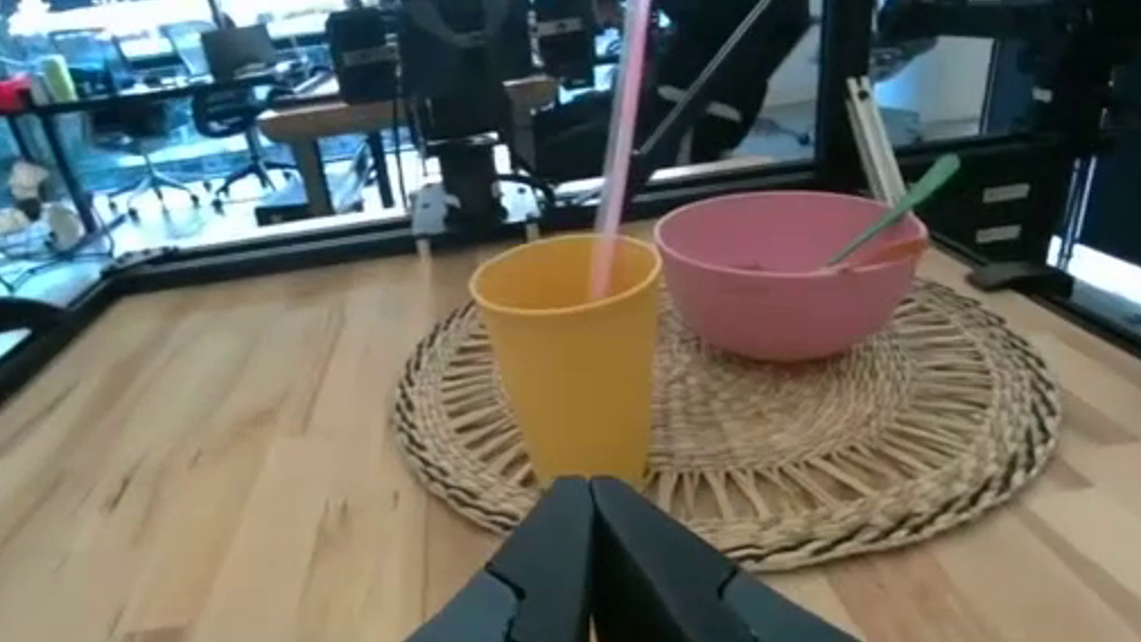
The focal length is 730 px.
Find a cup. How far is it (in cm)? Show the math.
Pixel: (572, 344)
Edges: (496, 357), (652, 361)
Apparent span = √((652 - 496)² + (361 - 357)²) = 156 px
Actual span ≈ 6.9 cm
Distance from the camera = focal length · actual span / apparent span = 730 · 6.9 / 156 = 32.3 cm
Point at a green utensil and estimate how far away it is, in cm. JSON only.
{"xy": [950, 163], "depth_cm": 43.6}
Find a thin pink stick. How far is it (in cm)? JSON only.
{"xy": [606, 224], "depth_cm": 33.8}
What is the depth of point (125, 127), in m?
4.32
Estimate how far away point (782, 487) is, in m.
0.35
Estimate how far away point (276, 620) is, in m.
0.32
